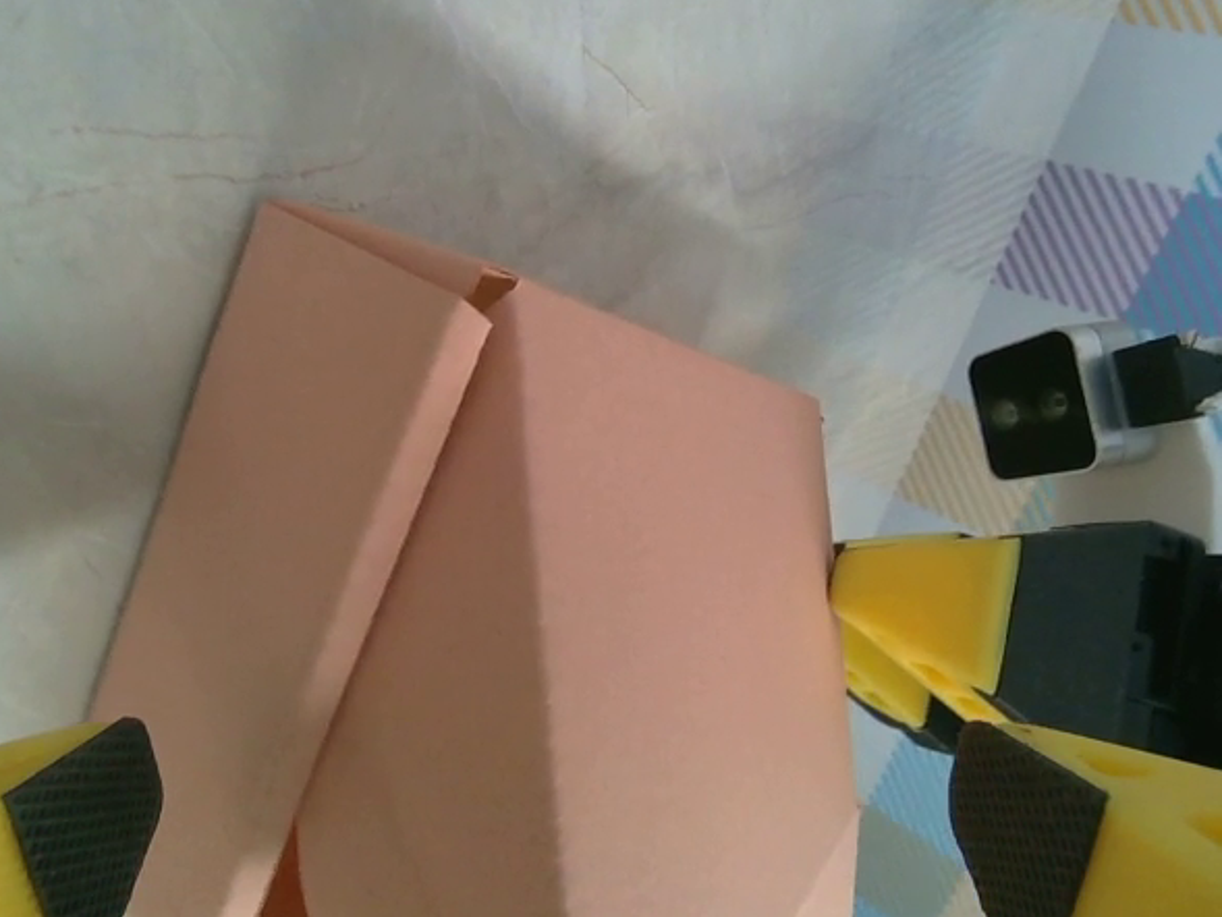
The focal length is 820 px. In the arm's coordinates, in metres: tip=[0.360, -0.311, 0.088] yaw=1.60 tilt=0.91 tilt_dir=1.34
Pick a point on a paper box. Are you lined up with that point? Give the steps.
Paper box: at (478, 664)
Spot straight below the gripper: (474, 710)
Offset right in the image ≈ 0.004 m
Offset up in the image ≈ 0.003 m
Image right, in the arm's axes = (cos(yaw), sin(yaw)) = (cos(1.60), sin(1.60)) = (-0.029, 1.000)
Image up, in the arm's axes = (-sin(yaw), cos(yaw)) = (-1.000, -0.029)
Move = offset right * image right + offset up * image up = 0.004 * (-0.029, 1.000) + 0.003 * (-1.000, -0.029) = (-0.003, 0.004) m
Goal = tip + move = (0.360, -0.311) + (-0.003, 0.004) = (0.357, -0.307) m
Distance to move = sqrt((-0.003)^2 + 0.004^2) = 0.005 m
Lined up (within 0.02 m)? 0.005 < 0.02, so yes
